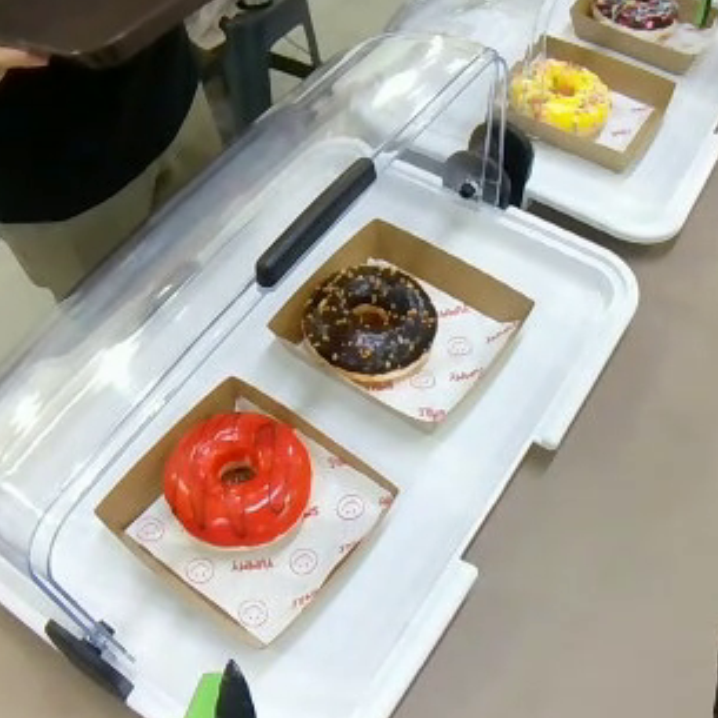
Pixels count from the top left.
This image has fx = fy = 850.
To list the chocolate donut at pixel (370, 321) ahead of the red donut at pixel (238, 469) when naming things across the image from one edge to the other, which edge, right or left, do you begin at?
right
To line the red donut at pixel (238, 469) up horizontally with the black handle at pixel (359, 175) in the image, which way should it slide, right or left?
right
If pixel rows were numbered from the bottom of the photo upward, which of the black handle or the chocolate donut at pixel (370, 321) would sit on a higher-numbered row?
the black handle
